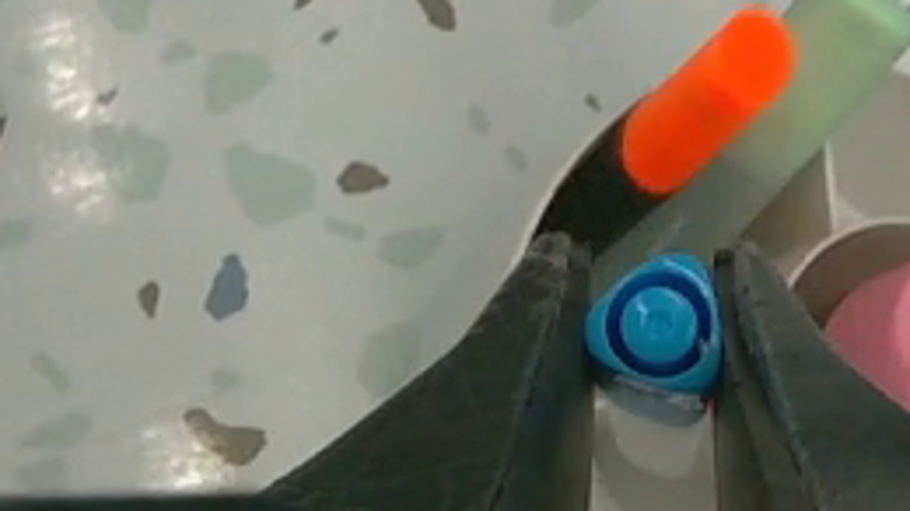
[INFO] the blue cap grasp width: 1.2 cm
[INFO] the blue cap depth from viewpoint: 12.0 cm
